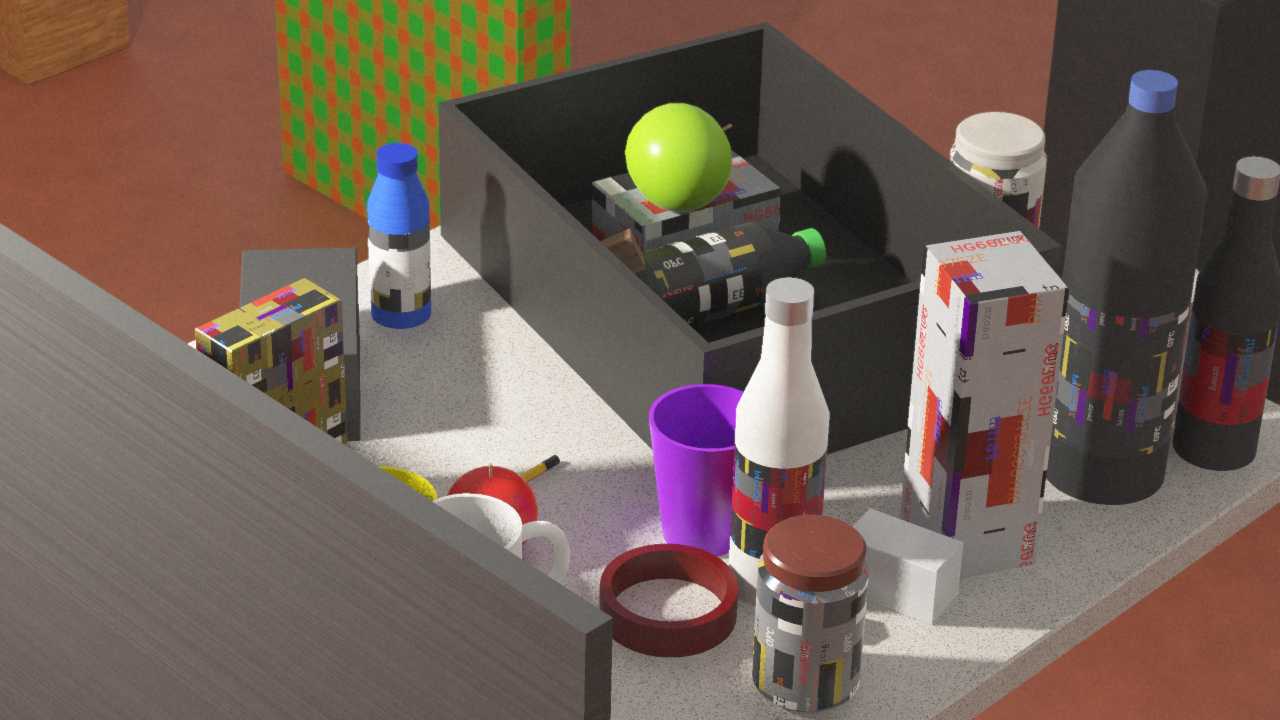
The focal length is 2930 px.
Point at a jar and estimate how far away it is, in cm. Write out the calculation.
Location: (810, 613)
Edge pixels: (756, 610), (864, 616)
Size in the image = √((864 - 756)² + (616 - 610)²) = 108 px
Real size ≈ 6.7 cm
Distance from the camera = focal length × real size / size in the image = 2930 × 6.7 / 108 = 181.8 cm
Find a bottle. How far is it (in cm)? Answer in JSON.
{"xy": [1127, 302], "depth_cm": 195.6}
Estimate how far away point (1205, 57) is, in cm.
334.8
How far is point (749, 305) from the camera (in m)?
2.216
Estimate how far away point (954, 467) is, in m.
1.917
